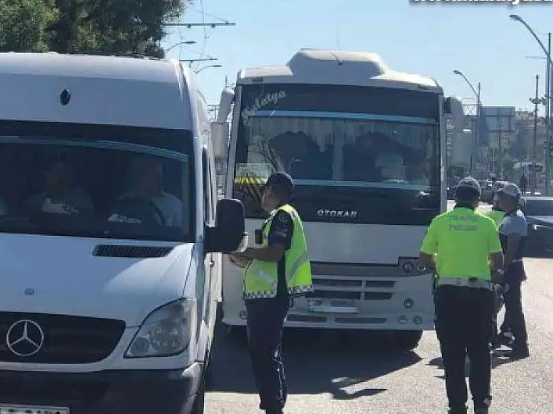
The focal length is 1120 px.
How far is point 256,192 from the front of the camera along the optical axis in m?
11.4

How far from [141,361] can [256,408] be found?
301 centimetres

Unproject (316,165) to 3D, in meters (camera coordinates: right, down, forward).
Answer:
(0.41, -0.43, 11.57)

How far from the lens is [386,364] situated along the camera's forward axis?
446 inches

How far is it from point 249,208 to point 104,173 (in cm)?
441

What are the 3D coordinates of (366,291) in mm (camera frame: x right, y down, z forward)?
(907, 856, 11358)

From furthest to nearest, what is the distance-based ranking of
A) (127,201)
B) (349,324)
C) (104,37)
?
1. (104,37)
2. (349,324)
3. (127,201)

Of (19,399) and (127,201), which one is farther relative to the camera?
(127,201)

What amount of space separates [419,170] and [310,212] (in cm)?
124

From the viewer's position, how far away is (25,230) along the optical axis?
6.51 metres

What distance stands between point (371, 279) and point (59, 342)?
5.82m

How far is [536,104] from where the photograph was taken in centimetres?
7336

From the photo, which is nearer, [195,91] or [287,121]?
[195,91]

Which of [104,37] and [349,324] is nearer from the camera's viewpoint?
[349,324]

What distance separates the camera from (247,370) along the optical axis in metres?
10.6

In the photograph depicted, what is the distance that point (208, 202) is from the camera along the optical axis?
25.3ft

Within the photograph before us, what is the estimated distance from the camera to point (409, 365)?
11.3 metres

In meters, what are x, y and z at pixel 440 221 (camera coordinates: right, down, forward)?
(1.24, 0.11, 8.55)

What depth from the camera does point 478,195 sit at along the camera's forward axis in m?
8.54

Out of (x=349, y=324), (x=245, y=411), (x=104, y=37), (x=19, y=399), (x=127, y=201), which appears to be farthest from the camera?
(x=104, y=37)

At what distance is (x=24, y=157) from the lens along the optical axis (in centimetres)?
693

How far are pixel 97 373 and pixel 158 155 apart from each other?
68.4 inches

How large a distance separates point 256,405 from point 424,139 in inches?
157
